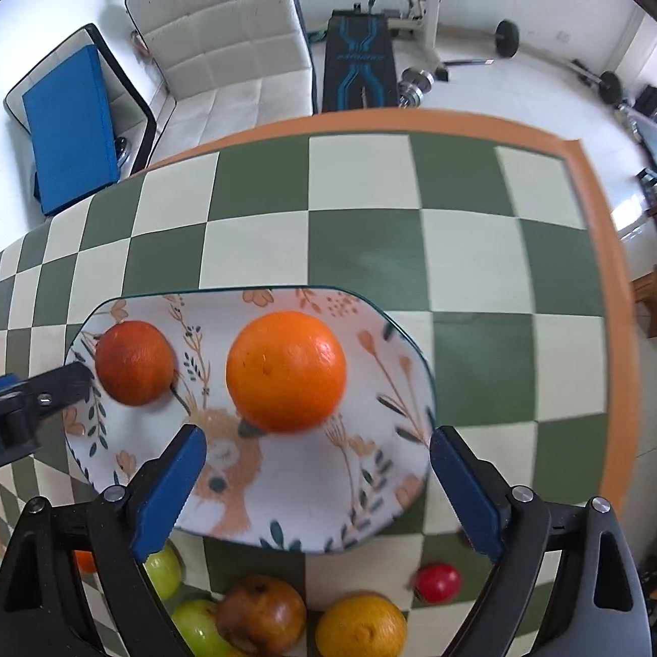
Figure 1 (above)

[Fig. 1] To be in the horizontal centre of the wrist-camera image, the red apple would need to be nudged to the left.
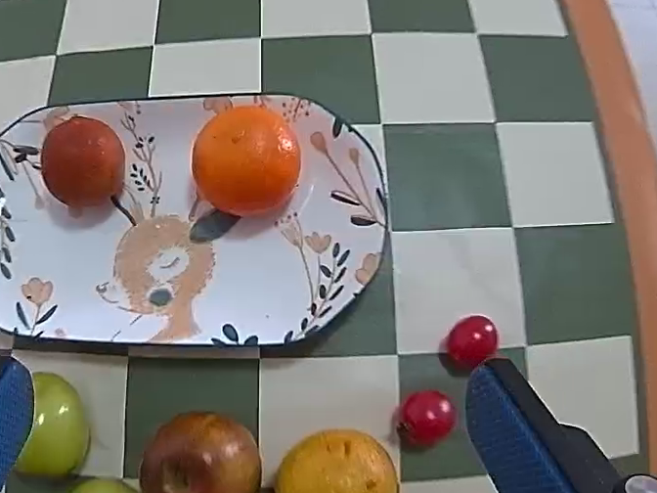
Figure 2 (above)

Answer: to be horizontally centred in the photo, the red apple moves right.
